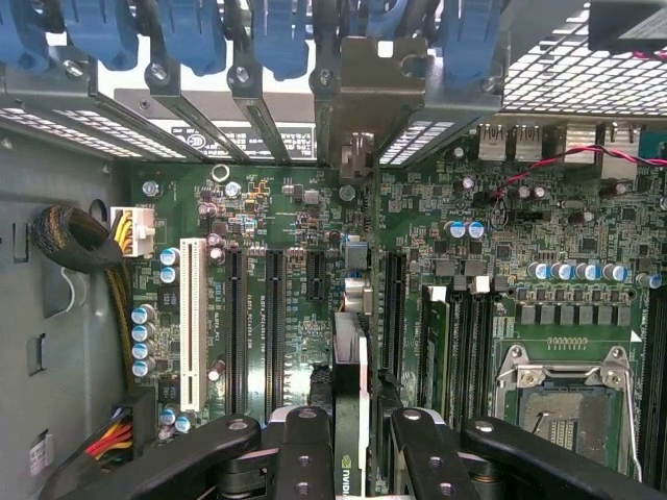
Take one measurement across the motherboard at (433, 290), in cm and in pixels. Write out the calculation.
Physical size: about 27.4 cm
Opposite edges: (134, 268), (649, 307)
Size in pixels = sqrt((649 - 134)^2 + (307 - 268)^2) = 516 px
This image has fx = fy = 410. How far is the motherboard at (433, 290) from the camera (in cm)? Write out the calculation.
Depth = focal length * physical size / size in pixels = 410 * 27.4 / 516 = 21.8 cm
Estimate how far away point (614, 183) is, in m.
0.210
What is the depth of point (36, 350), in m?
0.153
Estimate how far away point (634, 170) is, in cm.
18.6
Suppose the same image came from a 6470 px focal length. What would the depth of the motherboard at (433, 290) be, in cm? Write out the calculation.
Depth = focal length * physical size / size in pixels = 6470 * 27.4 / 516 = 343.6 cm
